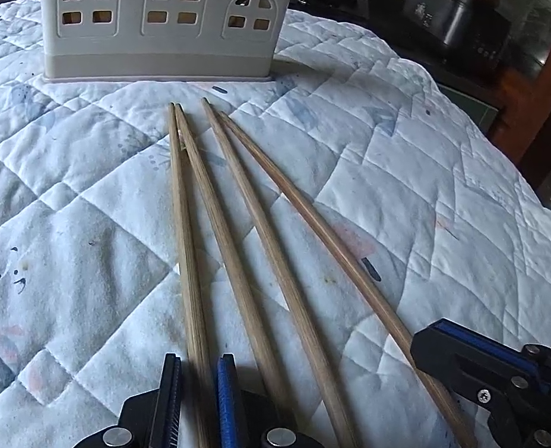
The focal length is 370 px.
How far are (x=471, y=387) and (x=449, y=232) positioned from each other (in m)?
0.14

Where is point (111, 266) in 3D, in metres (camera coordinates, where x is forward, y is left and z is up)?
(0.137, 0.066, -0.016)

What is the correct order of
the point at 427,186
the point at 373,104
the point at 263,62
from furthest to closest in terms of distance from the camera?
the point at 373,104 → the point at 263,62 → the point at 427,186

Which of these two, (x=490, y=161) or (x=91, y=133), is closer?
(x=91, y=133)

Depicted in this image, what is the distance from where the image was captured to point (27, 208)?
0.472 feet

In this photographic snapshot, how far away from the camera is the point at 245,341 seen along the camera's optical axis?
0.13 metres

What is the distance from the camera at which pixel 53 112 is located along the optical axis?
7.92 inches

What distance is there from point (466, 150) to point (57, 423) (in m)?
0.42

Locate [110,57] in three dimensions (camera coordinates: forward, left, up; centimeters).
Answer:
(23.5, 11.6, 12.9)

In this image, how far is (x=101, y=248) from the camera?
141mm

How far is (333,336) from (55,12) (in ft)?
0.88

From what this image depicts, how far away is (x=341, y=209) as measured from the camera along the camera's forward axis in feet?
0.69

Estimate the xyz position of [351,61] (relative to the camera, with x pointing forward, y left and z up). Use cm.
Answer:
(43.9, -10.6, 21.1)

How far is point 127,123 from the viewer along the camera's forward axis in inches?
8.25

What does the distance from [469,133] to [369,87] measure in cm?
14.3

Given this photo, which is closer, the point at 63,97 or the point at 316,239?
the point at 316,239

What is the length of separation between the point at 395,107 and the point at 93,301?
348 mm

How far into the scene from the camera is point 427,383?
0.14 meters

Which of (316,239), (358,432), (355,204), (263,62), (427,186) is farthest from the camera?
(263,62)

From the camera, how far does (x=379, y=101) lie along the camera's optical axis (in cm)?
36.0

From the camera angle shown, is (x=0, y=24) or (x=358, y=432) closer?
(x=358, y=432)

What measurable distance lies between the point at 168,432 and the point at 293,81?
315mm

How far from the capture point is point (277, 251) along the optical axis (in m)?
0.17
